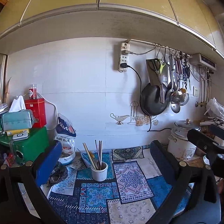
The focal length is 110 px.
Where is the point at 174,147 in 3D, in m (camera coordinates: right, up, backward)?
(0.449, -0.255, -0.634)

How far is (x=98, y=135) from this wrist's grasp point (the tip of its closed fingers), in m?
0.601

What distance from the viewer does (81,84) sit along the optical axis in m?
0.627

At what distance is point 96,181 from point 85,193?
107 mm

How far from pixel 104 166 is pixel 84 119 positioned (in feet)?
1.056

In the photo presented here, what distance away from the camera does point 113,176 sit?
1.743 feet

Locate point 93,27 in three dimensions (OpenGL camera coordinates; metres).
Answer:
(-0.094, 0.462, -0.432)

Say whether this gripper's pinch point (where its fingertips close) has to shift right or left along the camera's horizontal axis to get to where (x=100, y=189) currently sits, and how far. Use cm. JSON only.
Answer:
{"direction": "left", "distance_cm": 4.5}

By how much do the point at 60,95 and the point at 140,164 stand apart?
708 mm

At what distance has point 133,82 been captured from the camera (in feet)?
2.178

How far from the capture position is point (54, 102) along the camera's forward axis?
626 mm

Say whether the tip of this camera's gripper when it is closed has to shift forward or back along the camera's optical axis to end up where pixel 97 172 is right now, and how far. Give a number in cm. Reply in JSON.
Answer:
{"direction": "forward", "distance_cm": 33.5}

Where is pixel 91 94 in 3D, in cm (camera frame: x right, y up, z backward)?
(-12.6, 10.9, -64.9)

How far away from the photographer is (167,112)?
0.744 m

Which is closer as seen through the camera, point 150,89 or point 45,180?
point 45,180

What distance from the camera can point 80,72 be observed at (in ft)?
2.004

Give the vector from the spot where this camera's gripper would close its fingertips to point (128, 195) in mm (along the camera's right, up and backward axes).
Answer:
(94, -373, -263)

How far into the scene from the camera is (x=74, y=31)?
17.94 inches

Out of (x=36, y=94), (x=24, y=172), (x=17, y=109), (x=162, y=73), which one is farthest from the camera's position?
(x=162, y=73)

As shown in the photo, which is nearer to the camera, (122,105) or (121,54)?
(121,54)

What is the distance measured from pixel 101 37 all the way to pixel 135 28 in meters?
0.246

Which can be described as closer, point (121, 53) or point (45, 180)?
point (45, 180)

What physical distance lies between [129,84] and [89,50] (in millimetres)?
345

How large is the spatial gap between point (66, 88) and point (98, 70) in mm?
236

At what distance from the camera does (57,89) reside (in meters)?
0.612

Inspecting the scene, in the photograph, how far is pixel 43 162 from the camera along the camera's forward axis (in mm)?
69

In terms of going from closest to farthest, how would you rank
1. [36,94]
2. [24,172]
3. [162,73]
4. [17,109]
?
[24,172] → [17,109] → [36,94] → [162,73]
